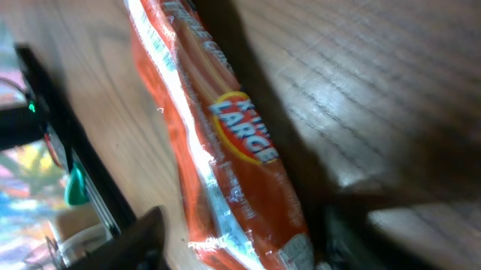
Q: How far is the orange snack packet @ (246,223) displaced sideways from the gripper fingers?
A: 0.3 cm to the right
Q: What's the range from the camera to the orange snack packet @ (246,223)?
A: 7.7 cm
